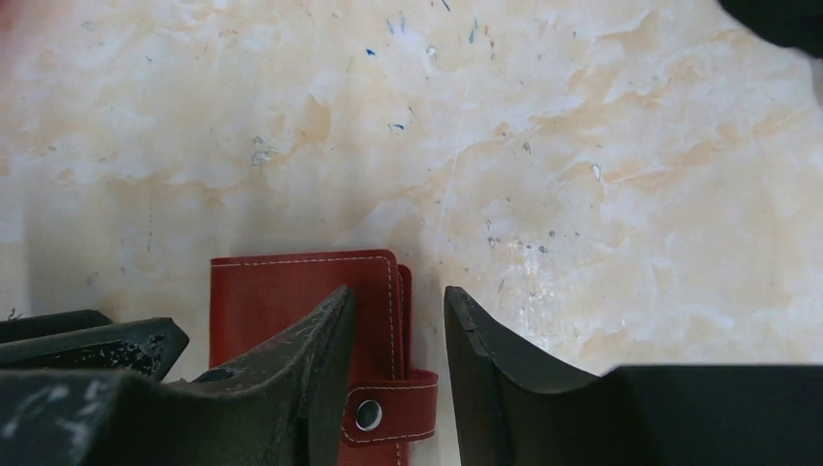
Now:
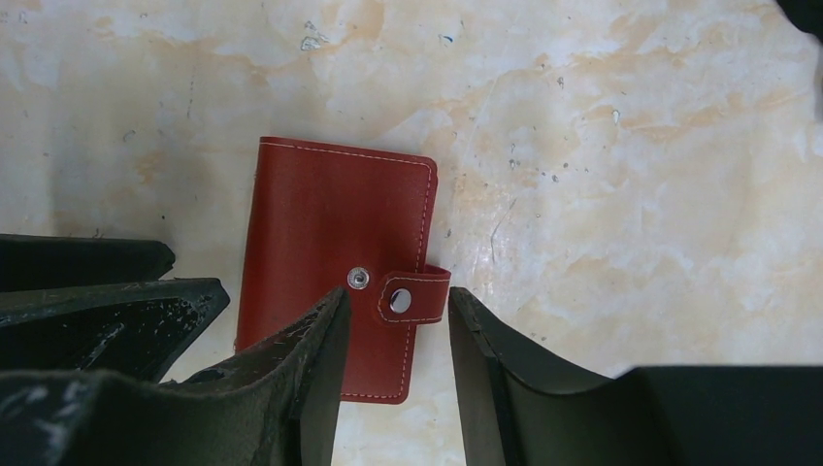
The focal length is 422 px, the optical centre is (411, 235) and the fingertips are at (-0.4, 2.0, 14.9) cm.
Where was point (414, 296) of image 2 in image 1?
[385, 408]
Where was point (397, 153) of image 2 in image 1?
[351, 251]
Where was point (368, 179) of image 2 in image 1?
[324, 284]
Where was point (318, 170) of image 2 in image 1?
[270, 284]
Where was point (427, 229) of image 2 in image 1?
[402, 328]
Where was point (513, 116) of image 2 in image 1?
[482, 191]
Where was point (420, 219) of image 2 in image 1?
[387, 317]
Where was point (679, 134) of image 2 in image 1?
[674, 177]
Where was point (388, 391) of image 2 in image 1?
out of view
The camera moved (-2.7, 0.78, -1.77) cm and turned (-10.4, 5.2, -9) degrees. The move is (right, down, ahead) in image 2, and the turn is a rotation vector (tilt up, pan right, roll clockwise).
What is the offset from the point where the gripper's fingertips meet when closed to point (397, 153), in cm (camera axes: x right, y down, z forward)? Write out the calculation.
Match in image 1: (351, 251)
Lens distortion: small
With the camera's turn undone = (351, 251) rotated by (10.4, -5.2, 9) degrees = (315, 161)
Disparity in x = 315 - 397 = -82 px
Pixels from centre = 315 - 411 = -96 px
Depth = (focal length * move right - pixels from centre * move ahead) / disparity = (422 * (-2.7) - (-96) * (-1.77)) / (-82) = (-1139.4 - 169.92) / (-82) = -1309.32 / (-82) = 16.0 cm
Right of the camera = (x - centre x) * depth / focal length = (397 - 411) * 16.0 / 422 = -0.5 cm
Down from the camera = (y - centre y) * depth / focal length = (153 - 235) * 16.0 / 422 = -3.1 cm
Offset = (right, down, depth) - fingertips = (-0.5, -3.1, 16.0) - (-0.4, 2.0, 14.9) = (-0.1, -5.1, 1.1) cm
Would the fingertips close on that exact spot? no
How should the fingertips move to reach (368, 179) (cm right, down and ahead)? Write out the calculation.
Match in image 1: (324, 284)
Lens distortion: small
With the camera's turn undone = (324, 284) rotated by (10.4, -5.2, 9) degrees = (283, 190)
Disparity in x = 283 - 368 = -85 px
Pixels from centre = 283 - 411 = -128 px
Depth = (focal length * move right - pixels from centre * move ahead) / disparity = (422 * (-2.7) - (-128) * (-1.77)) / (-85) = (-1139.4 - 226.56) / (-85) = -1365.96 / (-85) = 16.1 cm
Right of the camera = (x - centre x) * depth / focal length = (368 - 411) * 16.1 / 422 = -1.6 cm
Down from the camera = (y - centre y) * depth / focal length = (179 - 235) * 16.1 / 422 = -2.1 cm
Offset = (right, down, depth) - fingertips = (-1.6, -2.1, 16.1) - (-0.4, 2.0, 14.9) = (-1.2, -4.1, 1.2) cm
Would the fingertips close on that exact spot? no
